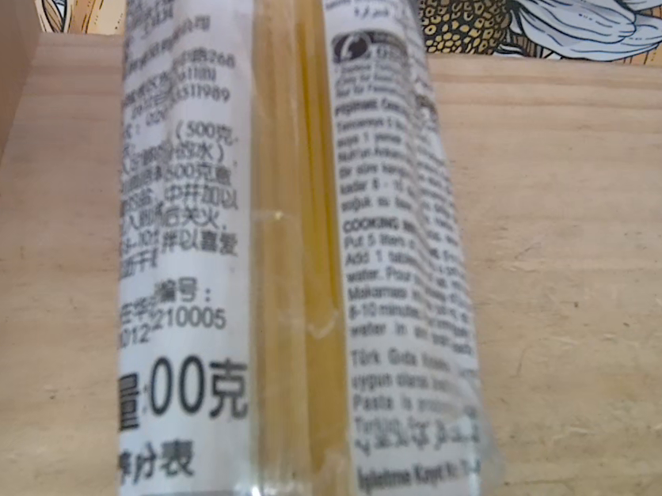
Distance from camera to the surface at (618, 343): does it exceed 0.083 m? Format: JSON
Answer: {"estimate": true}
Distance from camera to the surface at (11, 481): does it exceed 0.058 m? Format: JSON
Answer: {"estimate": true}
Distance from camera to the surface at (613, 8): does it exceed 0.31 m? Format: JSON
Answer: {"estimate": true}
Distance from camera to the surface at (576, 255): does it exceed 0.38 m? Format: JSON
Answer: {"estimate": false}
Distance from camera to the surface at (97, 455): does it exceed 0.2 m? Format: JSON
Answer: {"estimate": false}
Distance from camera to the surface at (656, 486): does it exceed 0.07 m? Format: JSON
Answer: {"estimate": true}
